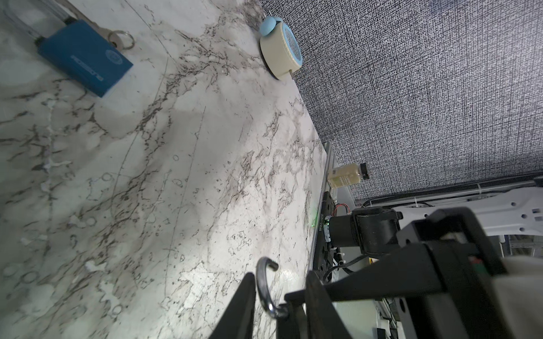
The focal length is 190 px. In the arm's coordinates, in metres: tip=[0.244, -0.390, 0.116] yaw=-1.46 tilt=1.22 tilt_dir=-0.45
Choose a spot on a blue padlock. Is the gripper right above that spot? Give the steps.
Blue padlock: at (76, 50)
Going straight down, the gripper lands at: (164, 281)
Gap right in the image: about -0.097 m
Gap up in the image: about 0.128 m
Image right, in the arm's axes = (cos(yaw), sin(yaw)) = (cos(-1.46), sin(-1.46)) = (0.111, -0.994)
Image up, in the arm's axes = (-sin(yaw), cos(yaw)) = (0.994, 0.111)
Move = gap right * image right + gap up * image up = -0.097 * (0.111, -0.994) + 0.128 * (0.994, 0.111) = (0.116, 0.111) m
Goal = tip + move = (0.244, -0.390) + (0.116, 0.111) = (0.360, -0.279) m
Length of the move = sqrt(0.116^2 + 0.111^2) = 0.161 m
Lined up (within 0.02 m)? 0.161 >= 0.02, so no
